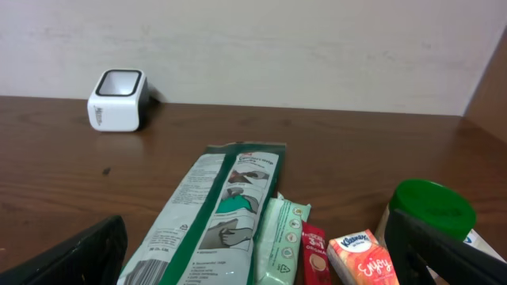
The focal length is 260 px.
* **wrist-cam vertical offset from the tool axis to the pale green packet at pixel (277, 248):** 13.7 centimeters down.
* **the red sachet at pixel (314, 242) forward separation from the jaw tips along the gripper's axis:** 13.5 centimeters.
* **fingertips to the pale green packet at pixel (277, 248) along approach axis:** 12.0 centimeters.
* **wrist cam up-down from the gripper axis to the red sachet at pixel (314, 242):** 14.4 centimeters down.
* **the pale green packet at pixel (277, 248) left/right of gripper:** Right.
